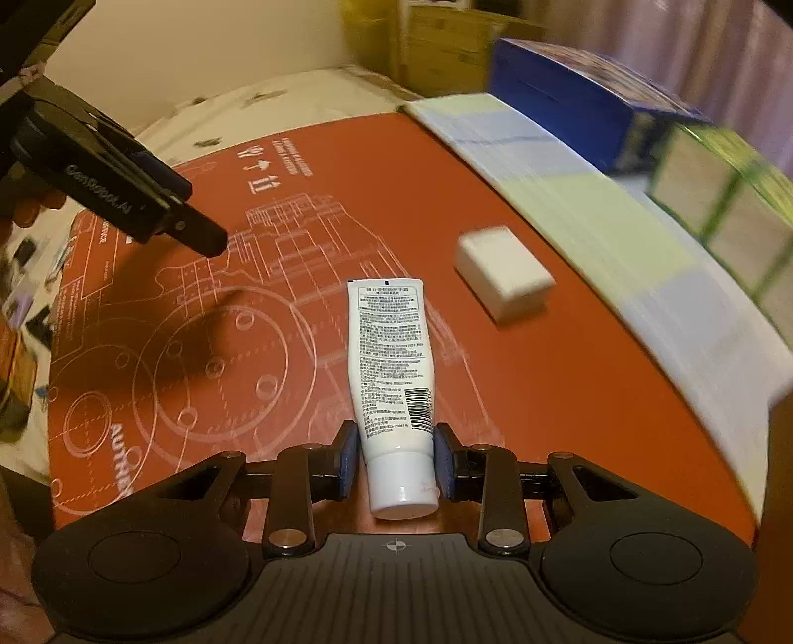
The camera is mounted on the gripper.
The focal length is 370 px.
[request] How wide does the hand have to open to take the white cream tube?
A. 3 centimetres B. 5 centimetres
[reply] A
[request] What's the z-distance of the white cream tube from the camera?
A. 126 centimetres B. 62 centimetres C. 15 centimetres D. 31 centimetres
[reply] C
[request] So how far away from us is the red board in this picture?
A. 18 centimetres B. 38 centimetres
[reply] A
